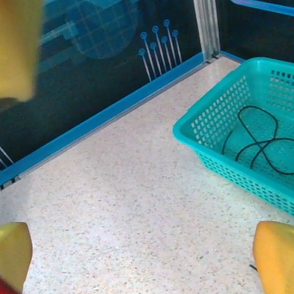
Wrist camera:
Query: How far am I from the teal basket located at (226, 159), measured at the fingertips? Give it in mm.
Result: About 356 millimeters
